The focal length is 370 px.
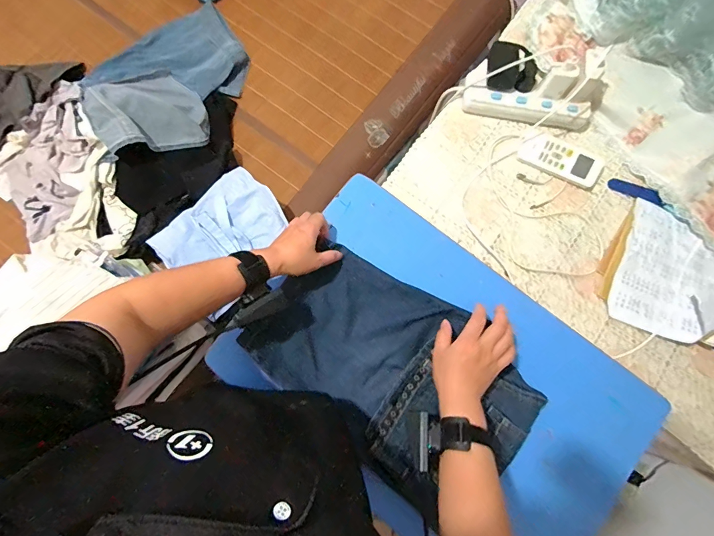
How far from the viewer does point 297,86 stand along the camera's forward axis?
1.03 m

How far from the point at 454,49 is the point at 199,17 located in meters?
0.75

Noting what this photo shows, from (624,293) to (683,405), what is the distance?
0.19 meters

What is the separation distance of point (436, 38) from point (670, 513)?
1246 mm

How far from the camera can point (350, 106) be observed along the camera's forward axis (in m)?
1.03

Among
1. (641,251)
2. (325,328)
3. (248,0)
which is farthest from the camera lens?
(248,0)

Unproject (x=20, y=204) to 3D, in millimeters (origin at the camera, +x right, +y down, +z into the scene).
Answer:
(-895, -169, 920)

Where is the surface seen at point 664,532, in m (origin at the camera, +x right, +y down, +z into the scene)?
(0.610, 0.527, 0.793)

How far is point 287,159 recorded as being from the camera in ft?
3.33

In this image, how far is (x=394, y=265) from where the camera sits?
60.7 cm

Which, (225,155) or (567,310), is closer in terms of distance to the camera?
(567,310)

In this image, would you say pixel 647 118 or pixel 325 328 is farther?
pixel 647 118

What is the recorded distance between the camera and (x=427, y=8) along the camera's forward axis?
1.08 meters

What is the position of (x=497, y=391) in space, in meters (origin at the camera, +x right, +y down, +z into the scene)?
(0.200, 0.178, 0.553)

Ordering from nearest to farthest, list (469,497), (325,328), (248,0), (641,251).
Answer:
(469,497), (325,328), (641,251), (248,0)

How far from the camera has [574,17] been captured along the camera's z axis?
665mm

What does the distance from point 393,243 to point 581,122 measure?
0.39 m

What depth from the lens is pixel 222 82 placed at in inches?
39.42

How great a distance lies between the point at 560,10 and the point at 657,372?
0.63 metres

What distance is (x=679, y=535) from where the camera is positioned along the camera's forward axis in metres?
0.78

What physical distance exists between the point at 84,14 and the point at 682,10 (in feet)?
5.08

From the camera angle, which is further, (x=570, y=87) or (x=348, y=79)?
(x=348, y=79)

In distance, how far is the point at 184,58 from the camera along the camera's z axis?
103.3 cm
